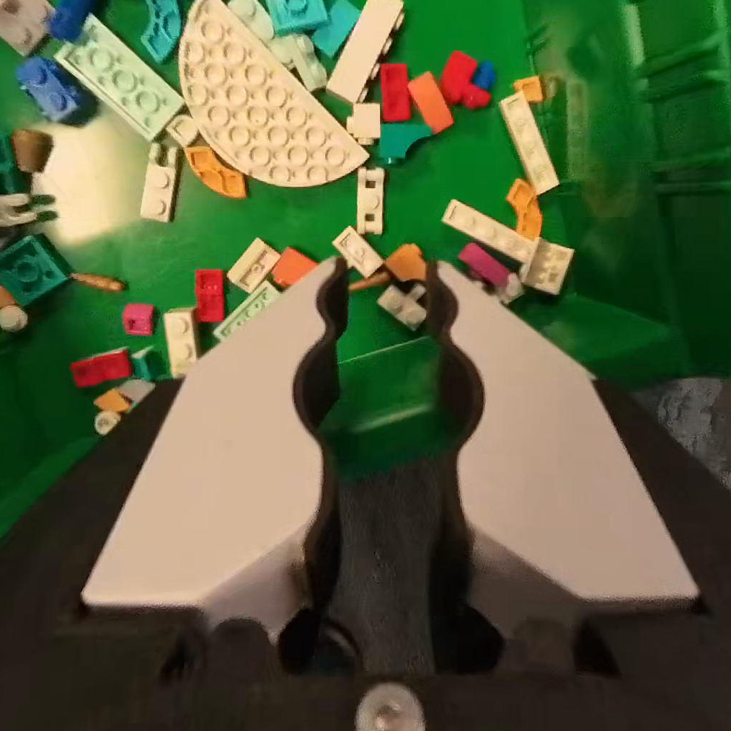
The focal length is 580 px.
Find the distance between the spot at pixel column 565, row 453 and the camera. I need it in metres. around 0.081 m
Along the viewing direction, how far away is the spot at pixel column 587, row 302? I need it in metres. around 0.189 m
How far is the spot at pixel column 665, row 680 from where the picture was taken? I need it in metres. around 0.058 m
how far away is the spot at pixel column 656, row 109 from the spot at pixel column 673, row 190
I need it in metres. around 0.020 m
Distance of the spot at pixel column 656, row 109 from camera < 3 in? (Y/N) N
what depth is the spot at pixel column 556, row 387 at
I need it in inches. around 3.7 in
